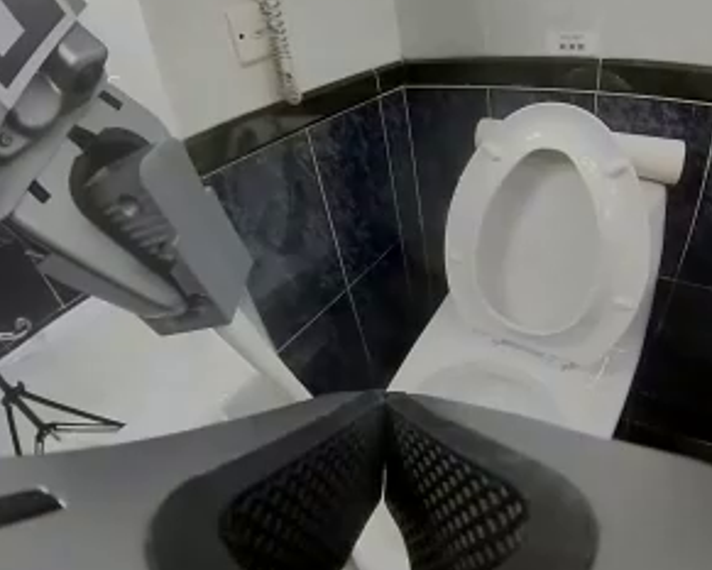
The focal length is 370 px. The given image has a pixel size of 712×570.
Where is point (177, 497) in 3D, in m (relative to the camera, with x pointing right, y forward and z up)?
(-0.032, 0.062, -0.039)

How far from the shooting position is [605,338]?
54.3 centimetres

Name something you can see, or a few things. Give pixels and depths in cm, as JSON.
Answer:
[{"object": "bowl", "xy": [497, 397], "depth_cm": 74.9}]

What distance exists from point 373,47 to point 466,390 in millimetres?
758

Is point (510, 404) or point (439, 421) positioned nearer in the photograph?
point (439, 421)

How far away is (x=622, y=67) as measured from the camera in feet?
1.585

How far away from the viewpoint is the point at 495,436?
0.085 metres

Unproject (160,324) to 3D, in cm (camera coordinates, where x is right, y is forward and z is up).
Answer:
(-11.2, 20.6, -2.5)

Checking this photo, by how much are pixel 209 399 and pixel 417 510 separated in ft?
2.466

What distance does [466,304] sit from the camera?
0.707 m

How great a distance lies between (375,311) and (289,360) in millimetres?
297

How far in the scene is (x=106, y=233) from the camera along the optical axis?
0.158 m

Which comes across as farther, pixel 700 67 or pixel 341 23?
pixel 341 23

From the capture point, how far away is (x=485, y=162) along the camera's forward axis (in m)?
0.564

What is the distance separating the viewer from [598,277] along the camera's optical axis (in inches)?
19.46

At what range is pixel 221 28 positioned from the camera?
450 millimetres

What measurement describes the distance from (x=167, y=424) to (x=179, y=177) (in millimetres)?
718

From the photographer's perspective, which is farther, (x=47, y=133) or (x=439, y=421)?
(x=47, y=133)
